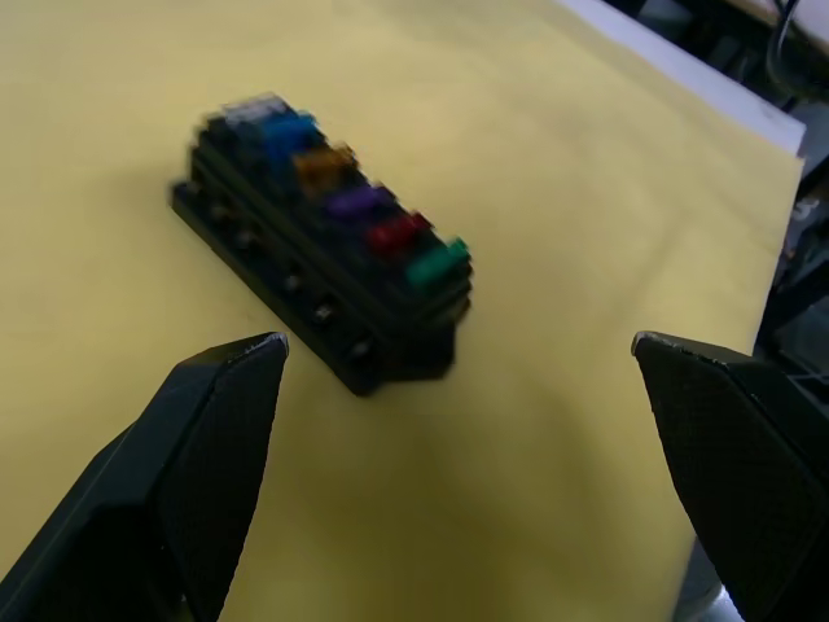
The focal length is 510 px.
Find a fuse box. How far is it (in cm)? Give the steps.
Pixel: (324, 266)
Edge pixels: (208, 117), (452, 361)
Size in pixels = √((452 − 208)² + (361 − 117)²) = 345 px
Physical size ≈ 11.2 cm
Distance from the camera = focal length × physical size / size in pixels = 510 × 11.2 / 345 = 16.6 cm
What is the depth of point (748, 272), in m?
0.284
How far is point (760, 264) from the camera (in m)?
0.296
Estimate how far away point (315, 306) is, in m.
0.161
